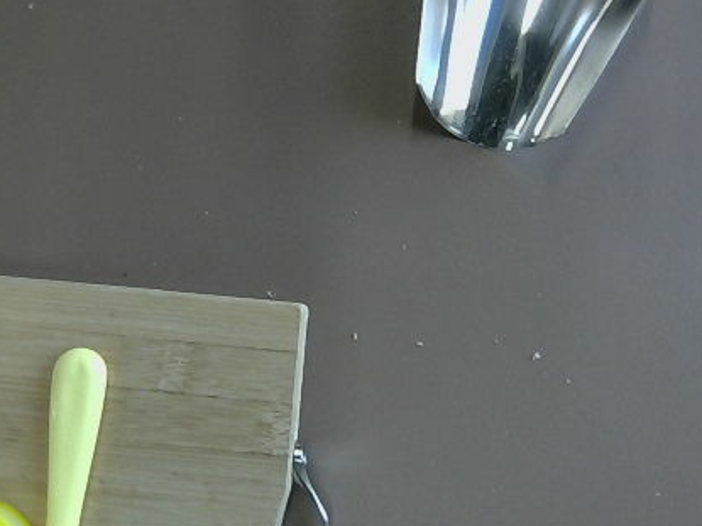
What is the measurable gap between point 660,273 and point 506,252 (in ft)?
0.227

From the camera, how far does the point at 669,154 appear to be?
344mm

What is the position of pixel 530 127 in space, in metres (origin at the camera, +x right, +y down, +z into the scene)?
(0.077, -0.058, 0.335)

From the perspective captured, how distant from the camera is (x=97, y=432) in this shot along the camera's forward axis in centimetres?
33.8

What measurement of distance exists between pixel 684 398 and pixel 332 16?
233 millimetres

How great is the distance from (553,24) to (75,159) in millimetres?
220

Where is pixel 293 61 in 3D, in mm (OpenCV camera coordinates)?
(-26, -91, 356)

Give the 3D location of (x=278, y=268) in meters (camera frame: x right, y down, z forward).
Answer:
(-0.033, 0.002, 0.355)

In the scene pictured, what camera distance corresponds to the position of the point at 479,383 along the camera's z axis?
1.143 feet

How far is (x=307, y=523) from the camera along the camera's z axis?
0.350 metres

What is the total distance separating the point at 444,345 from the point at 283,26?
162 millimetres

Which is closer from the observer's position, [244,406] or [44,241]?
[244,406]

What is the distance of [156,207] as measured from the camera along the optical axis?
1.176 ft

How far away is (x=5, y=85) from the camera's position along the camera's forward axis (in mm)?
364

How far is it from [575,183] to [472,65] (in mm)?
70

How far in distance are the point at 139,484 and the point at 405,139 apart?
19.0 cm

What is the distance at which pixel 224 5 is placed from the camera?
35.8cm

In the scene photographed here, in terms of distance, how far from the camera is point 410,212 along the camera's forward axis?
351 mm

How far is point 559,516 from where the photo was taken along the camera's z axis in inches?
13.58
